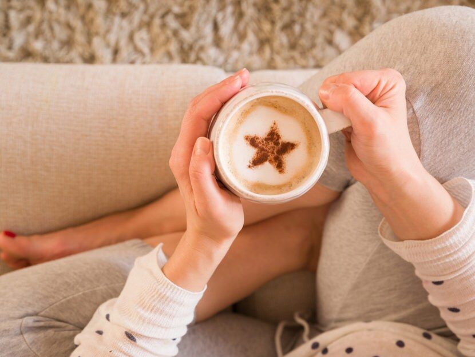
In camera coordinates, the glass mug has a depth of 52.7 cm.
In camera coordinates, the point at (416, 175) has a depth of 58.8 cm.
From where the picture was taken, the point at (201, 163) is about 53.5 cm away.
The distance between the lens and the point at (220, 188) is 56.1 cm.
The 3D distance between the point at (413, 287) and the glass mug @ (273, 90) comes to 31.0 cm.
